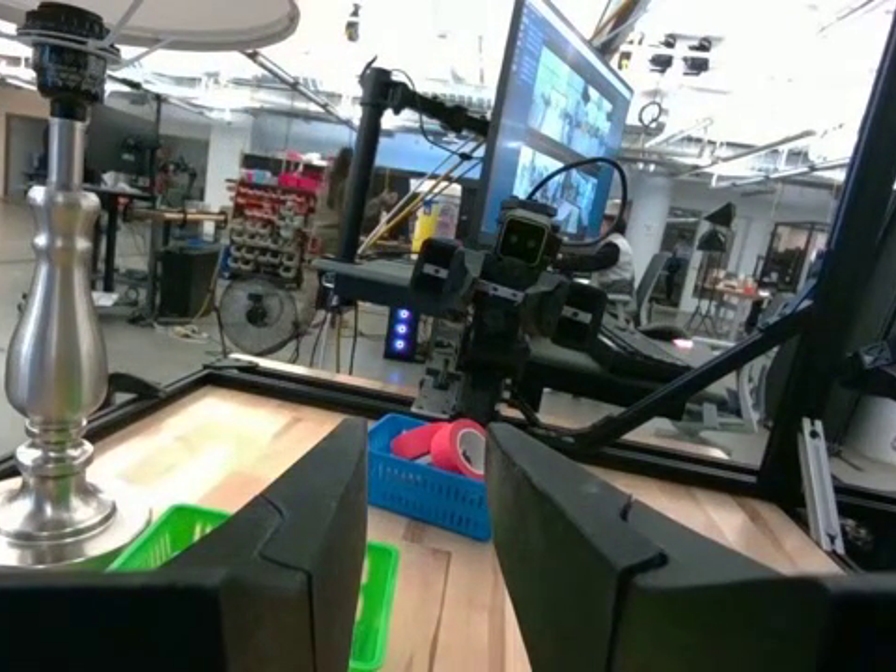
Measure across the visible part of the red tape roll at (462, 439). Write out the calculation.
Actual size ≈ 4.4 cm
Edges: (458, 420), (458, 471)
Size in pixels = 471 - 420 = 51 px
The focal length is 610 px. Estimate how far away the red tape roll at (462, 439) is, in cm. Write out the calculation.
Distance from the camera = focal length * actual size / size in pixels = 610 * 4.4 / 51 = 52.6 cm
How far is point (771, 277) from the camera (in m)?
3.82
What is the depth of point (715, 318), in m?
3.72
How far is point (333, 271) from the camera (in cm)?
106.5
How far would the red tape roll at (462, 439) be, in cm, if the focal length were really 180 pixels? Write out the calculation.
Distance from the camera = focal length * actual size / size in pixels = 180 * 4.4 / 51 = 15.5 cm
